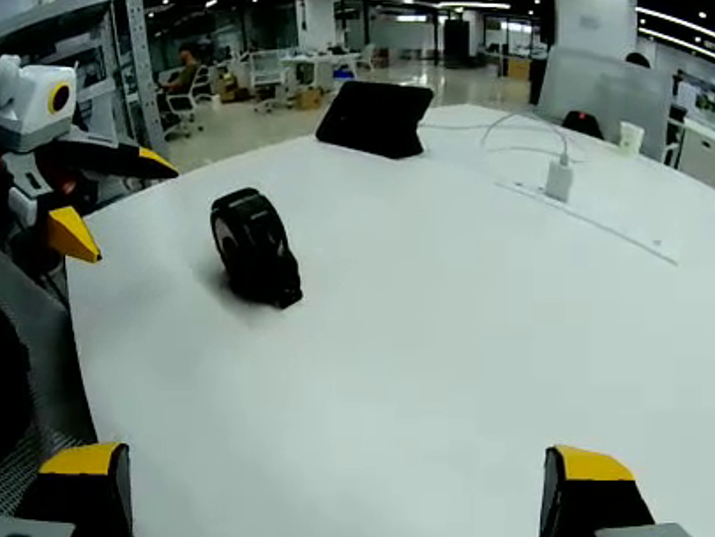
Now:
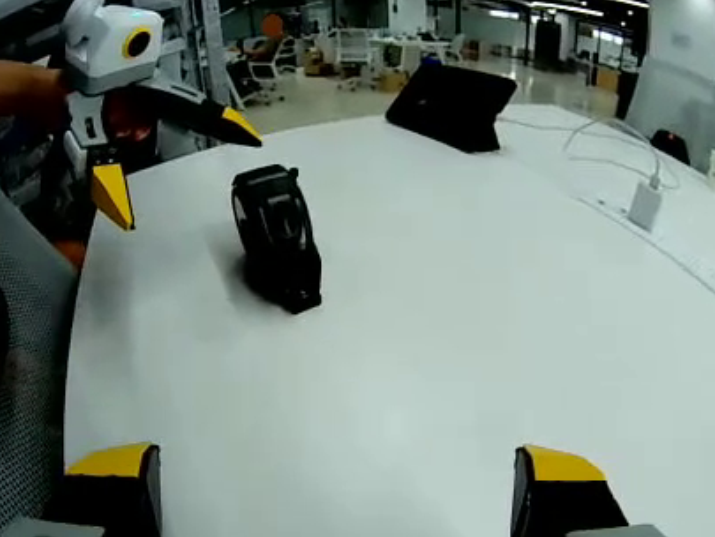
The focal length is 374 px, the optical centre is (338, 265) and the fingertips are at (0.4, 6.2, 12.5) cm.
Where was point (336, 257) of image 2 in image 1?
[308, 259]
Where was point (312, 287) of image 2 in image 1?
[295, 284]
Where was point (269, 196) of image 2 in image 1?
[251, 214]
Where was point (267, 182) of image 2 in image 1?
[247, 203]
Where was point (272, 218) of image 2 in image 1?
[257, 231]
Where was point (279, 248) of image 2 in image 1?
[263, 256]
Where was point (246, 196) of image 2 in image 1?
[229, 217]
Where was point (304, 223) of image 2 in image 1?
[281, 233]
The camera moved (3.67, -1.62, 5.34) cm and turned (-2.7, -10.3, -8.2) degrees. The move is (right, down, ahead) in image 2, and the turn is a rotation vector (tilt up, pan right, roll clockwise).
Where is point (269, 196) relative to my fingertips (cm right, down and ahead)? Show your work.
Match in image 1: (251, 214)
Lens distortion: small
Corrected for the turn = (251, 214) rotated by (2.7, 10.3, 8.2) degrees = (328, 190)
Disparity in x = 328 − 269 = 59 px
Pixels from centre = 328 − 338 = -10 px
Depth = (focal length × move right − pixels from centre × move ahead) / disparity = (374 × 3.67 − (-10) × 5.34) / 59 = (1372.58 − (-53.4)) / 59 = 1425.98 / 59 = 24.2 cm
Right of the camera = (x − centre x) × depth / focal length = (269 − 338) × 24.2 / 374 = -4.5 cm
Down from the camera = (y − centre y) × depth / focal length = (196 − 265) × 24.2 / 374 = -4.5 cm
From the fingertips = (right, down, depth) − fingertips = (-4.5, -4.5, 24.2) − (0.4, 6.2, 12.5) = (-4.9, -10.7, 11.7) cm
Between the fingers? no
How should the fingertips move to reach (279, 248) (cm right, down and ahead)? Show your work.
Match in image 1: (263, 256)
Lens distortion: small
Corrected for the turn = (263, 256) rotated by (2.7, 10.3, 8.2) degrees = (334, 233)
Disparity in x = 334 − 279 = 55 px
Pixels from centre = 334 − 338 = -4 px
Depth = (focal length × move right − pixels from centre × move ahead) / disparity = (374 × 3.67 − (-4) × 5.34) / 55 = (1372.58 − (-21.36)) / 55 = 1393.94 / 55 = 25.3 cm
Right of the camera = (x − centre x) × depth / focal length = (279 − 338) × 25.3 / 374 = -4.0 cm
Down from the camera = (y − centre y) × depth / focal length = (248 − 265) × 25.3 / 374 = -1.2 cm
From the fingertips = (right, down, depth) − fingertips = (-4.0, -1.2, 25.3) − (0.4, 6.2, 12.5) = (-4.4, -7.4, 12.8) cm
Between the fingers? no
